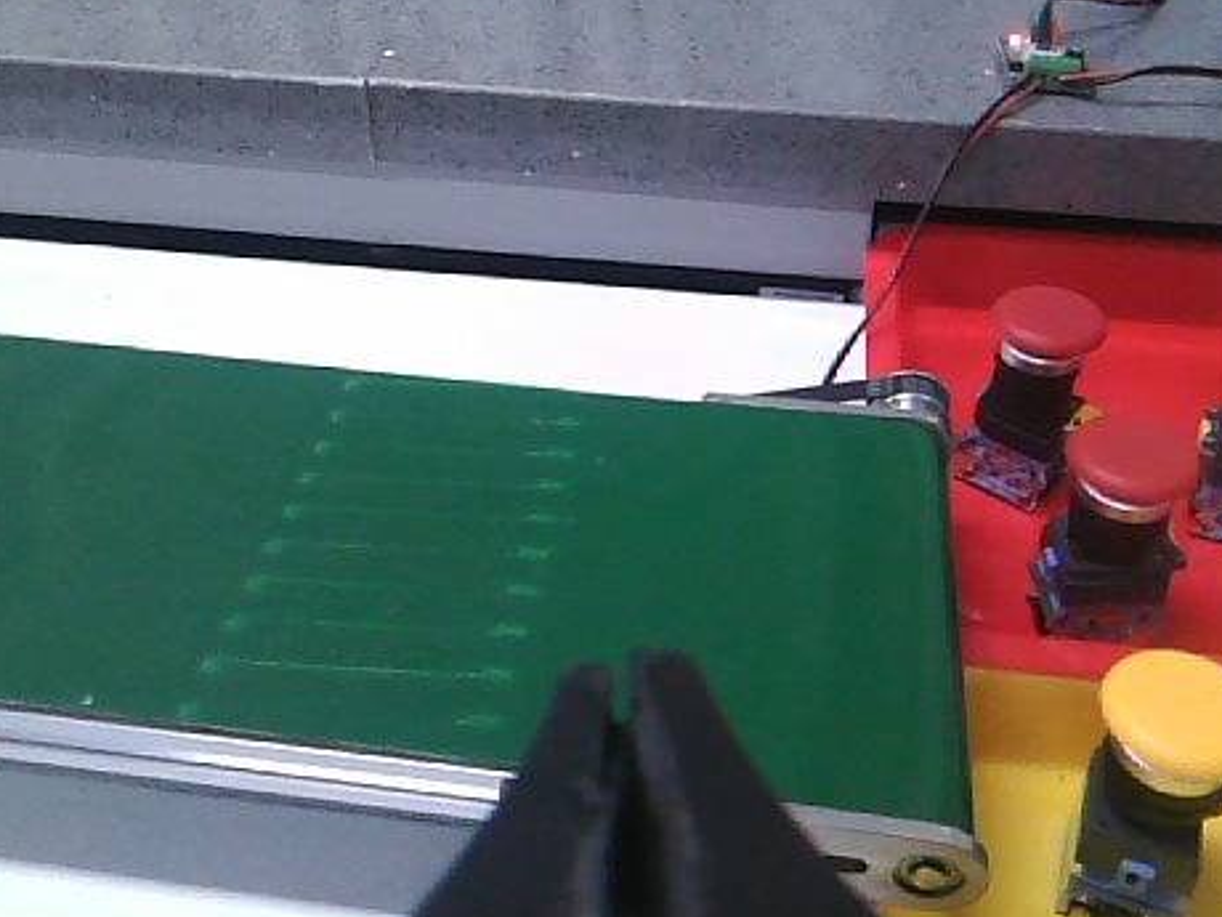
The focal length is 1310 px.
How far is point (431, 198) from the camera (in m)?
0.596
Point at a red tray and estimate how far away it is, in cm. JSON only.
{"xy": [1180, 301], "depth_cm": 56.8}
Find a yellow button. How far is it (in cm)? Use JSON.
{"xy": [1186, 716], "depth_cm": 31.4}
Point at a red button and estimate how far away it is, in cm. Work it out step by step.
Location: (1055, 322)
Edges: (997, 321), (1106, 321)
Size in the image = 1106 − 997 = 109 px
Real size ≈ 3.6 cm
Depth = focal length × real size / size in the image = 1310 × 3.6 / 109 = 43.3 cm
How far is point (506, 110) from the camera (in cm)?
55.1
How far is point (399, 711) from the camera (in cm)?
32.5
